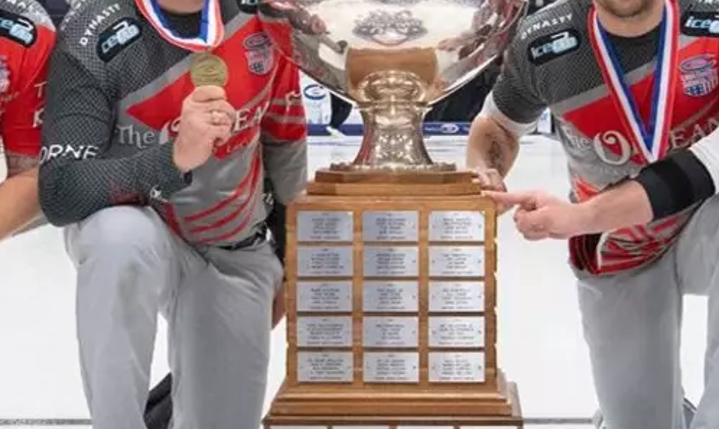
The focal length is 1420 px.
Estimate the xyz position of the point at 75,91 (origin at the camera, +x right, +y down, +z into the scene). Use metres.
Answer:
(-0.52, -0.22, 2.59)

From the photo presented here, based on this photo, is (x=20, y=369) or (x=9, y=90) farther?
(x=20, y=369)

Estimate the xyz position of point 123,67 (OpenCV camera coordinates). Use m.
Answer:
(-0.44, -0.27, 2.64)

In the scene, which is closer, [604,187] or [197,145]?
[197,145]

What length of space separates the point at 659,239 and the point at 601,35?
0.43 m

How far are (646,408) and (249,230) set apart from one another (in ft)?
2.85

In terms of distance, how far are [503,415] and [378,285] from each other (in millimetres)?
293

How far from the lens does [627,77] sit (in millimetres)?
2795

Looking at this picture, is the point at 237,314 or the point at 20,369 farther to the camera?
the point at 20,369

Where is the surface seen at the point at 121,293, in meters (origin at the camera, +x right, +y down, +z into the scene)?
(-0.40, 0.13, 2.39)

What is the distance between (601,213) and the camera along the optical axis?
8.52ft

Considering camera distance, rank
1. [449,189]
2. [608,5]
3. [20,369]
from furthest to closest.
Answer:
[20,369] > [608,5] > [449,189]

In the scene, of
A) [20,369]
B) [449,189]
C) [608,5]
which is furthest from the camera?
[20,369]

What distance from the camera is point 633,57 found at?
280cm

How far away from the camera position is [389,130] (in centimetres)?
249

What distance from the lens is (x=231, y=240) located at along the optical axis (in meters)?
2.86

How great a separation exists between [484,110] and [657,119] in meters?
0.50

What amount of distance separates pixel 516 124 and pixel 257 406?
2.69 feet

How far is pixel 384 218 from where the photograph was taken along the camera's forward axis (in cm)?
230

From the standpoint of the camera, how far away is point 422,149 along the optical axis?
2470 mm

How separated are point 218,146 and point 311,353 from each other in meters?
0.56

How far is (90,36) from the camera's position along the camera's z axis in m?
2.62

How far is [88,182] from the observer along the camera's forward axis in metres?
2.47
